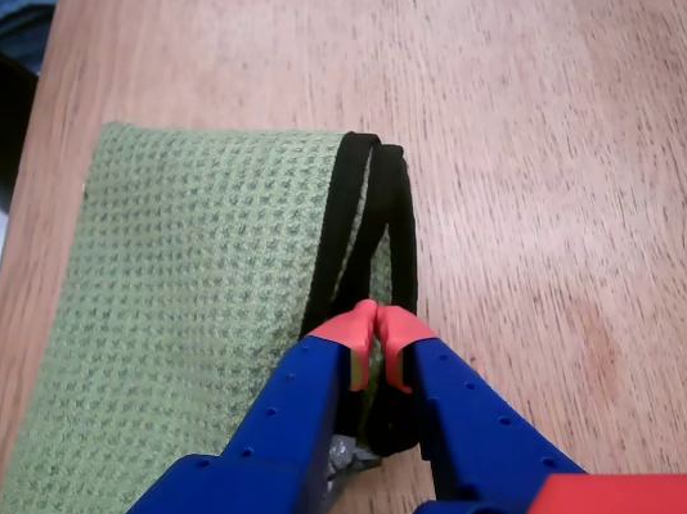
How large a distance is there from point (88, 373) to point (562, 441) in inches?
5.11

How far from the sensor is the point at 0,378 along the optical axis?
243 millimetres

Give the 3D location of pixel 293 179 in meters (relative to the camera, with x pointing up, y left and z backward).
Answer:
(0.019, 0.012, -0.210)

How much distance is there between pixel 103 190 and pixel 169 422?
0.074 metres

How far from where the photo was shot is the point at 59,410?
222 mm

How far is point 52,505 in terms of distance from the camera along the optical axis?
208 millimetres

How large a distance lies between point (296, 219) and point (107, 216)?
0.068m

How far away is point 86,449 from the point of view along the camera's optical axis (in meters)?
0.215

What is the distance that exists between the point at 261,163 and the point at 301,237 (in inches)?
1.00

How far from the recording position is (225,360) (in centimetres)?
20.4

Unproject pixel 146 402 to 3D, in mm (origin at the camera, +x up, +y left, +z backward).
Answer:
(-37, 51, -217)

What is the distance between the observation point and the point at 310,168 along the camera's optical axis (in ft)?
0.689

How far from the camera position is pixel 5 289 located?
25.8 centimetres

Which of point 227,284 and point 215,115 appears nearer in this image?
point 227,284

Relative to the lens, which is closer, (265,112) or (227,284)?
(227,284)

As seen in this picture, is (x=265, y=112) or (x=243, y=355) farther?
(x=265, y=112)

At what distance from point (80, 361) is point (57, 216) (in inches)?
2.47

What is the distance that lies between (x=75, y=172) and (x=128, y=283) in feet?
0.211

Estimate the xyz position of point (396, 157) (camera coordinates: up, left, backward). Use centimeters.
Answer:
(2.4, -1.3, -20.7)

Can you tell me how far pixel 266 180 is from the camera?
212mm

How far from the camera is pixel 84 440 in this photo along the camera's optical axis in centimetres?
21.7
